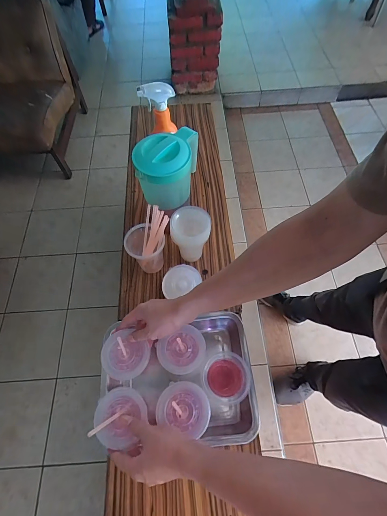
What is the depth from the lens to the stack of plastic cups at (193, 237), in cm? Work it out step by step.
Edges: (190, 205), (190, 262)
Real span parallel to the image plane ≈ 13.6 cm
Span in pixels = 262 - 205 = 57 px
Focal length ≈ 270 px
Distance = focal length * real span / span in pixels = 270 * 13.6 / 57 = 64.4 cm
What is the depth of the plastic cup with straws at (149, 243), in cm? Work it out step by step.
Edges: (156, 205), (147, 273)
Real span parallel to the image plane ≈ 16.0 cm
Span in pixels = sqrt((156 - 147)^2 + (273 - 205)^2) = 69 px
Distance = focal length * real span / span in pixels = 270 * 16.0 / 69 = 62.6 cm
